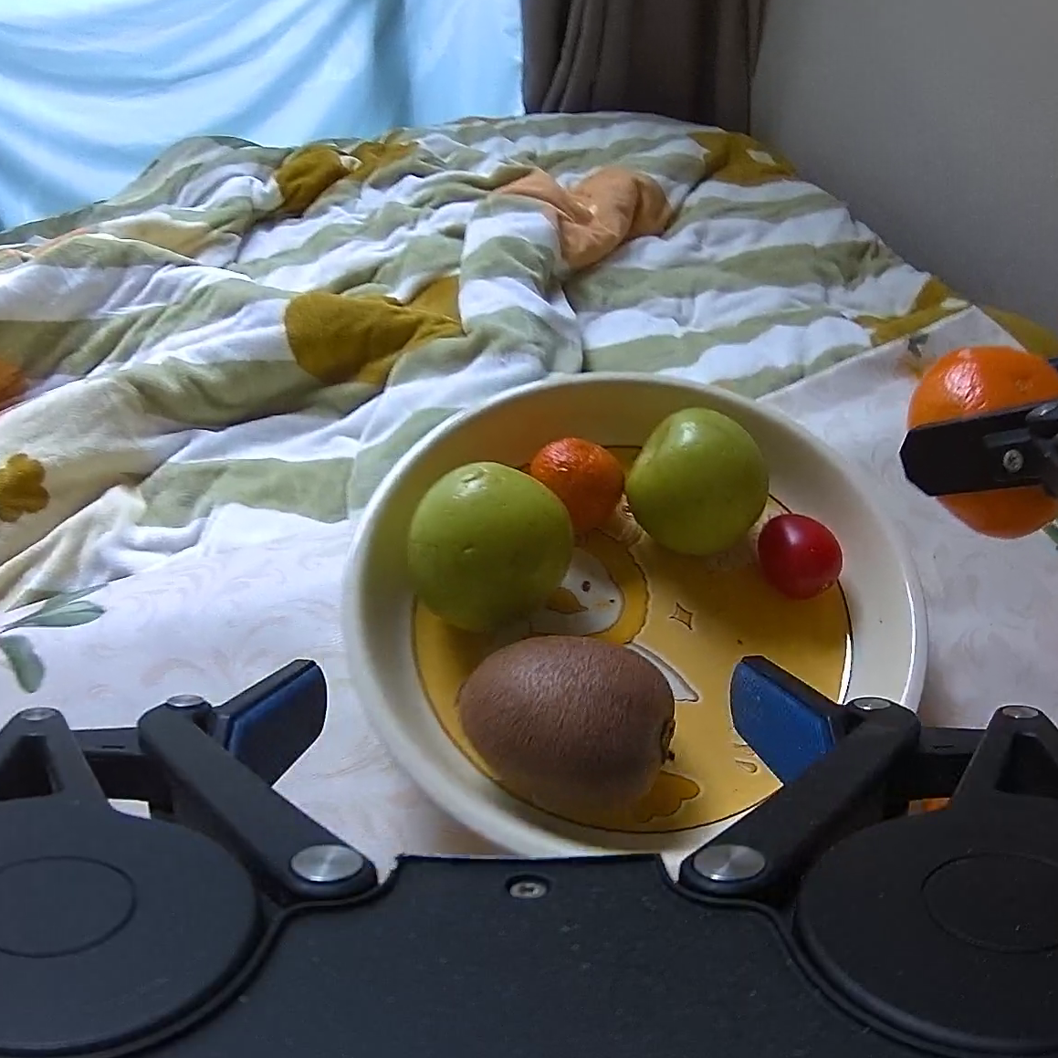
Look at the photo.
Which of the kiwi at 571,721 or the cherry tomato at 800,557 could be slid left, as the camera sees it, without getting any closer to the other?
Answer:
the kiwi
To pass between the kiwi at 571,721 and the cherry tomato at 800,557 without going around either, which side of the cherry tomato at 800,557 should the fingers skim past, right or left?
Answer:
left
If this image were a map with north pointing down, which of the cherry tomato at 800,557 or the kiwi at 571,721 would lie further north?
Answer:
the kiwi
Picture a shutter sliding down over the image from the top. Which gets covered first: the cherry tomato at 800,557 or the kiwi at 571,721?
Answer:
the cherry tomato
